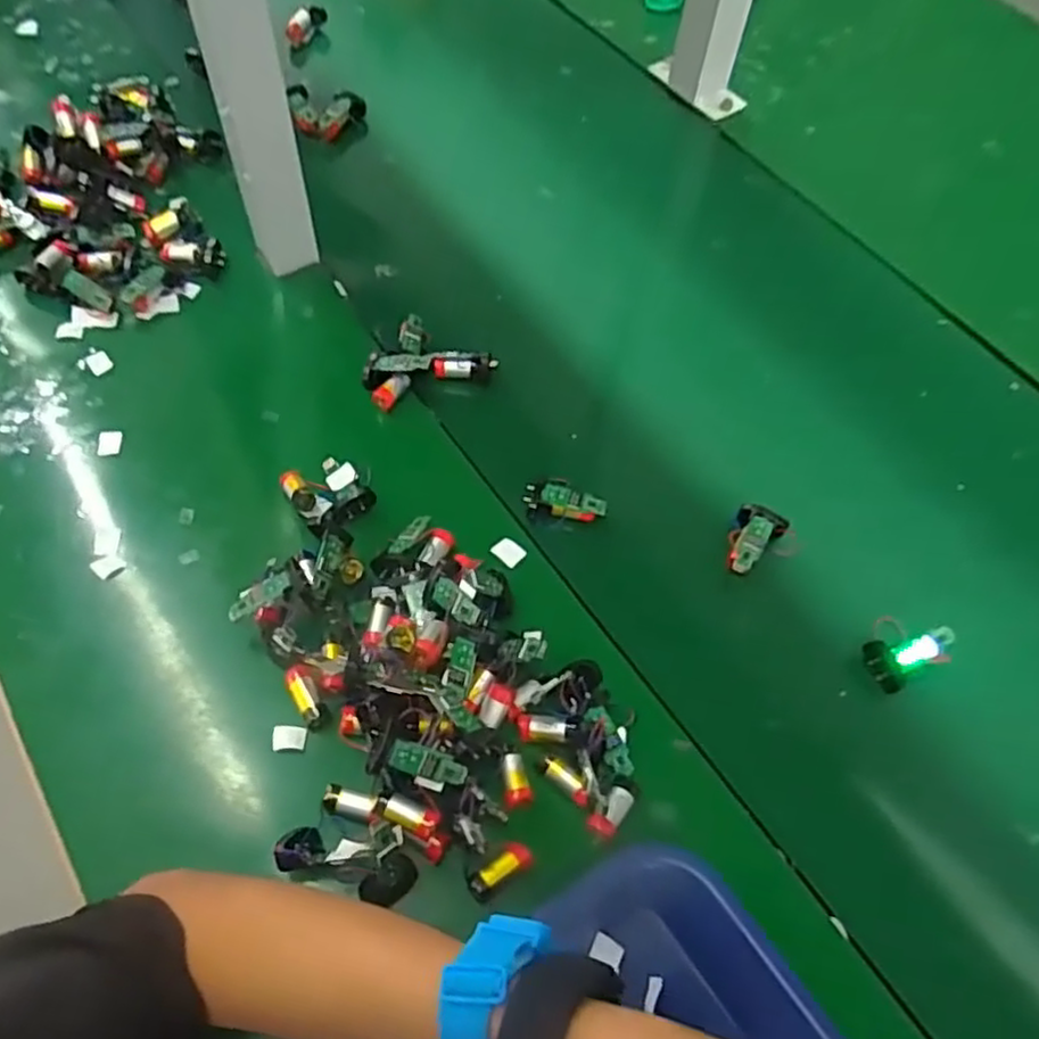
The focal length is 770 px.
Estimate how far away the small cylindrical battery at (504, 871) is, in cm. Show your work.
Edge pixels: (470, 891), (529, 848)
Actual span ≈ 4.0 cm
Span in pixels = √((529 - 470)² + (891 - 848)²) = 73 px
Depth = focal length · actual span / span in pixels = 770 · 4.0 / 73 = 42.2 cm
